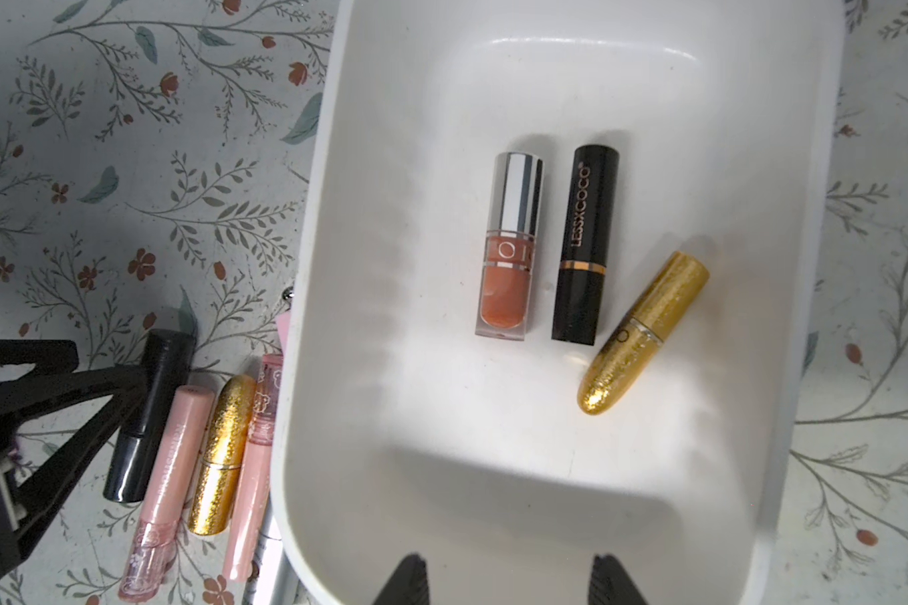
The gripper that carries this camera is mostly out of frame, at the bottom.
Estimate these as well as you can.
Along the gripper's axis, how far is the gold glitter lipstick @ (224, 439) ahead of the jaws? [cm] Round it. 11 centimetres or so.
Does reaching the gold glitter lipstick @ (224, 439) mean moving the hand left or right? Left, judging by the image.
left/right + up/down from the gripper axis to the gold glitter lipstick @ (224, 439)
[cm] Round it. Shift 15 centimetres left and 6 centimetres down.
